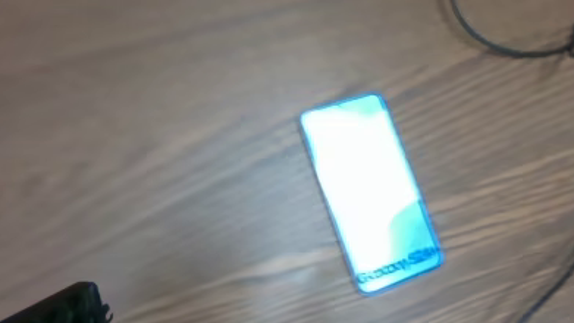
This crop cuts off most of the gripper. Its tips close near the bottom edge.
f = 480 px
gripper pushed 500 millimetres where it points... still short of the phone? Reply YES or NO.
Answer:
NO
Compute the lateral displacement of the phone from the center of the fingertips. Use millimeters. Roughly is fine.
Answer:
Right 36 millimetres
